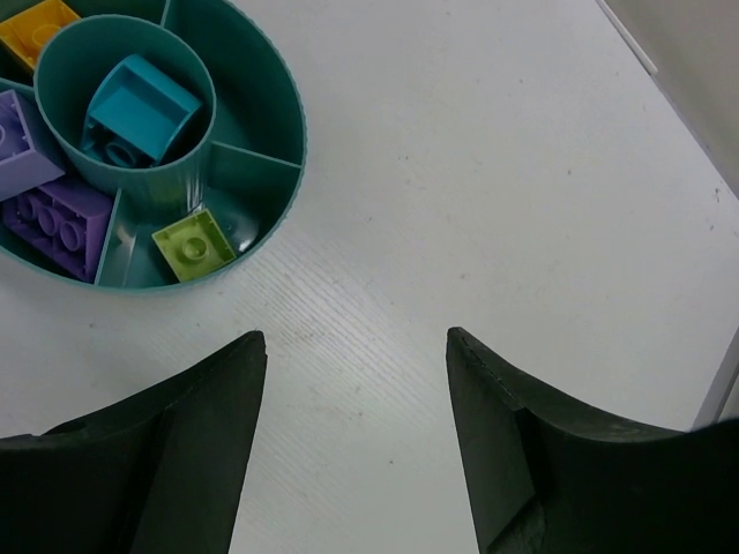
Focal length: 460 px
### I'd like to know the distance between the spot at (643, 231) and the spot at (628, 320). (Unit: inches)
3.6

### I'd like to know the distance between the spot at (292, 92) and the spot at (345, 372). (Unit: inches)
7.1

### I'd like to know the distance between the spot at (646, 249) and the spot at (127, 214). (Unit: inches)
17.5

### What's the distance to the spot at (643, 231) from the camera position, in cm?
44.2

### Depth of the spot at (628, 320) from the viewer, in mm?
421

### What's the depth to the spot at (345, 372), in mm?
314

